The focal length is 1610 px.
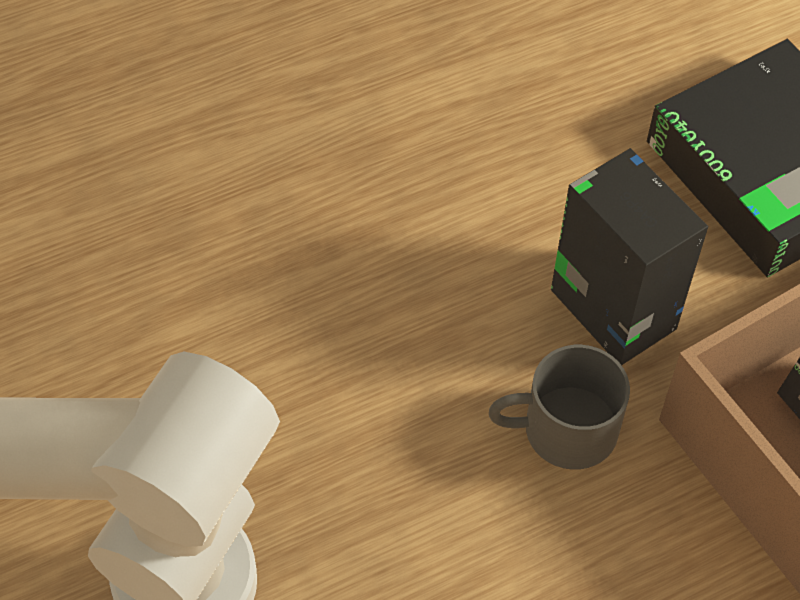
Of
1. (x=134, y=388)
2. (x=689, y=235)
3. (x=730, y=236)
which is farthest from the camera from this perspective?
(x=730, y=236)

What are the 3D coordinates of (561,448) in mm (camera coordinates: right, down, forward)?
(141, 130, 1408)

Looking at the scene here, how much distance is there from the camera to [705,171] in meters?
1.56

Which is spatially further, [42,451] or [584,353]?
[584,353]

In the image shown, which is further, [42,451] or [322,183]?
[322,183]

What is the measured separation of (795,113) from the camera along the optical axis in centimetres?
158.2

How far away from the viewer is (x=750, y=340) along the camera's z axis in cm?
141.0

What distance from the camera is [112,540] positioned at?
1.23m

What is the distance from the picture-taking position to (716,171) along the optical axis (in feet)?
5.06

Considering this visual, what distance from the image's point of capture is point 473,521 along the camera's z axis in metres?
1.41

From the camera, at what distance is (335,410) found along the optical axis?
146.5cm

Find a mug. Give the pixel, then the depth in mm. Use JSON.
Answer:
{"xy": [574, 400], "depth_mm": 1469}

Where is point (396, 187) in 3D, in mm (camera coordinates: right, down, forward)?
(-3, -112, 1600)

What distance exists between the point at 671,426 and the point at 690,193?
27.2 cm

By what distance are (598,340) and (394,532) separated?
0.27 meters

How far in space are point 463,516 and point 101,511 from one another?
31.7 cm

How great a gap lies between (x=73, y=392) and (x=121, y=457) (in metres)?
0.41

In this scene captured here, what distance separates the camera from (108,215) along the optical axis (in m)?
1.58
